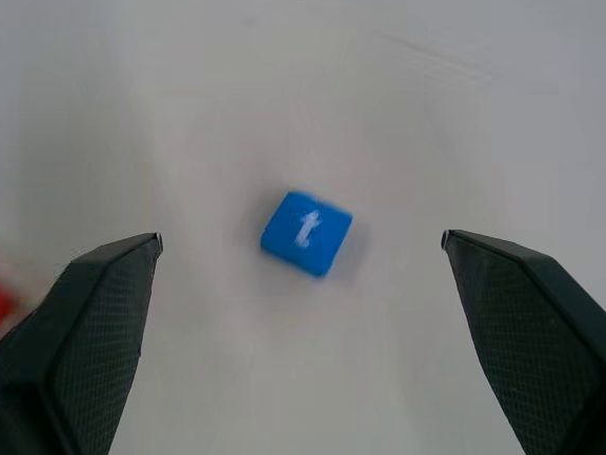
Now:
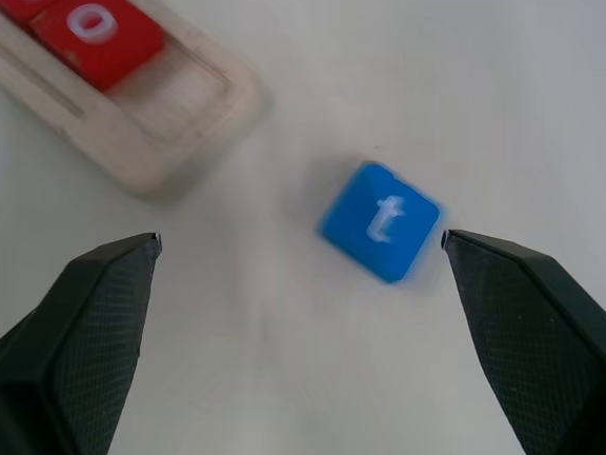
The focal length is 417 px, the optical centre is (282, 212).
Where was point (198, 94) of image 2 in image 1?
hidden
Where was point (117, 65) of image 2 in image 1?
out of view
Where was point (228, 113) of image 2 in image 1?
hidden
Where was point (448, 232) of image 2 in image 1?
on the gripper
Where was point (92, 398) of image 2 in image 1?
on the gripper
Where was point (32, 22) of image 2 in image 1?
out of view
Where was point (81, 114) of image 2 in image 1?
out of view
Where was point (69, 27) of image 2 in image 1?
out of view
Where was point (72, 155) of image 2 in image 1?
out of view
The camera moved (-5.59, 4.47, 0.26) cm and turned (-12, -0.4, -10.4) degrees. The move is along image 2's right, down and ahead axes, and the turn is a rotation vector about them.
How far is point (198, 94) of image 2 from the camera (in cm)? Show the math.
Match in image 1: hidden, so can't triangulate
Estimated depth ≈ 17.2 cm
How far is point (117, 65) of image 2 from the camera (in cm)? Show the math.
Match in image 1: out of view, so can't triangulate
Estimated depth ≈ 16.2 cm
